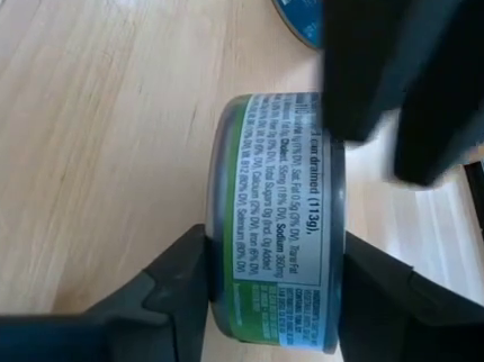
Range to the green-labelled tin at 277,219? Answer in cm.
The green-labelled tin at 277,219 sits about 8.9cm away.

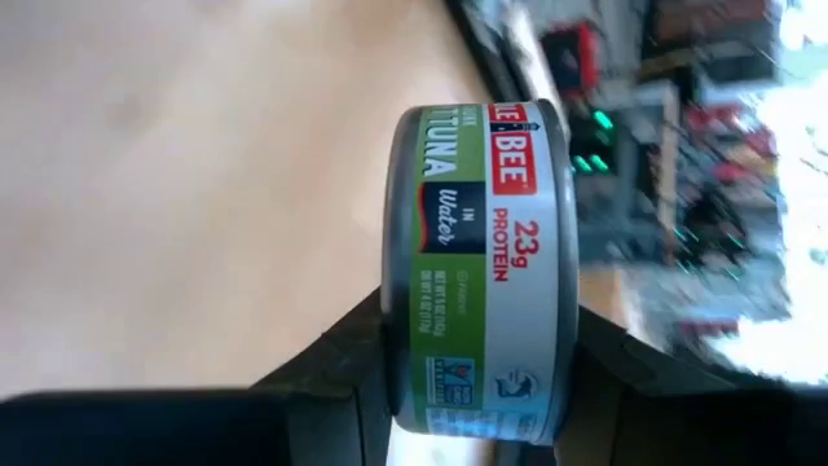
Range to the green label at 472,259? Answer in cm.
The green label at 472,259 sits about 7.6cm away.

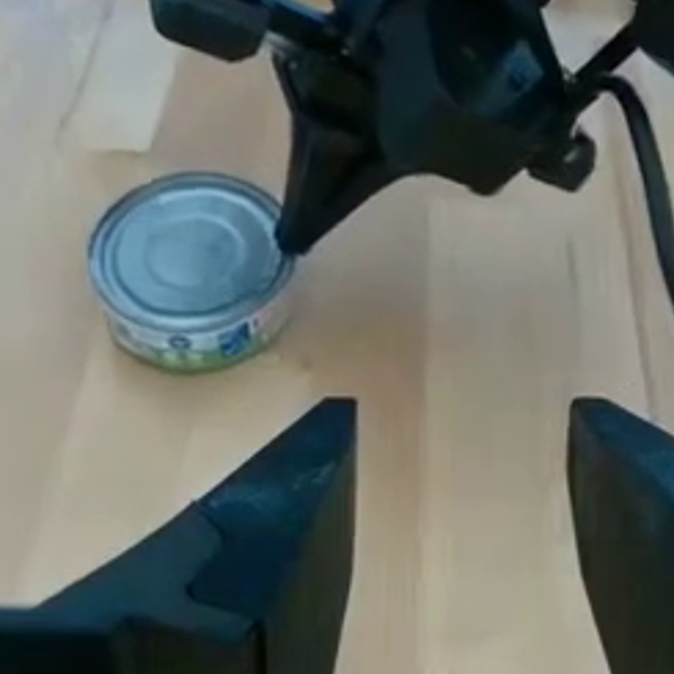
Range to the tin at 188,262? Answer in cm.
The tin at 188,262 sits about 36.3cm away.

